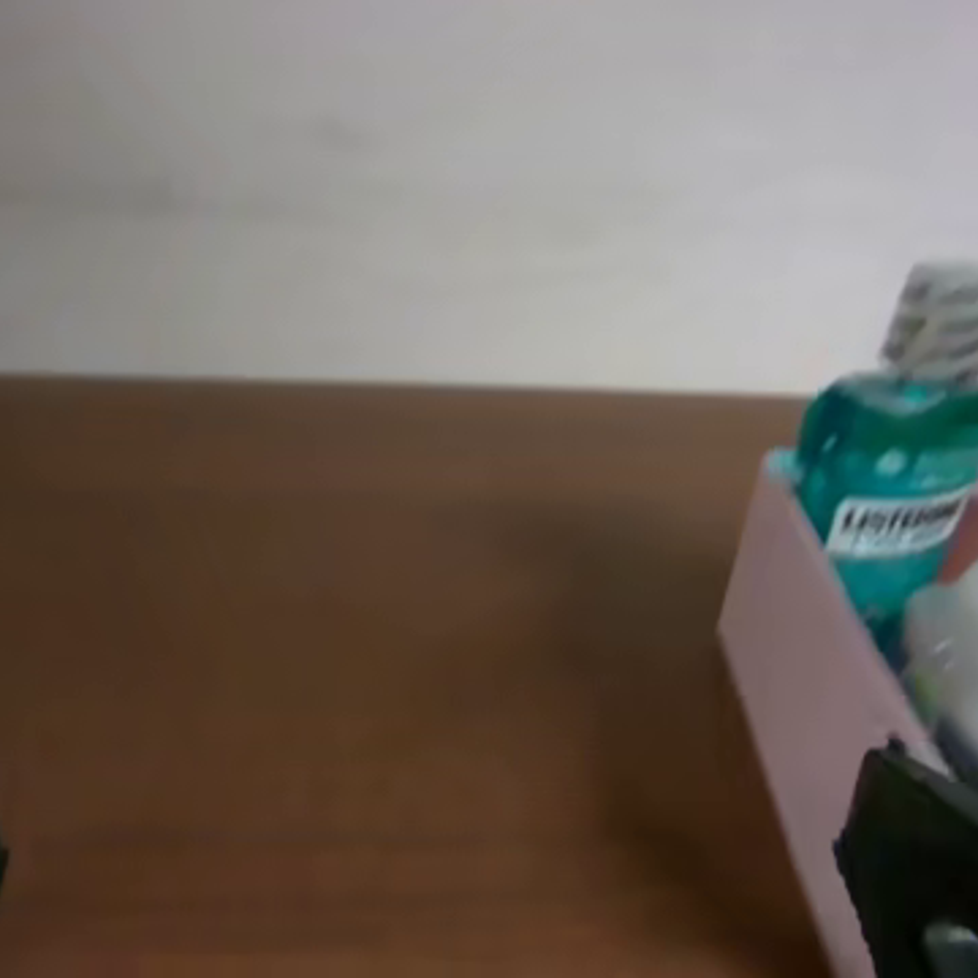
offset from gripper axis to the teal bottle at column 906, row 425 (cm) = right: 16.6, down: 4.1
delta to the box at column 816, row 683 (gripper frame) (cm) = right: 13.2, down: 11.7, forward: 16.9
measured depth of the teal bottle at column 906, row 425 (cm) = 30.5
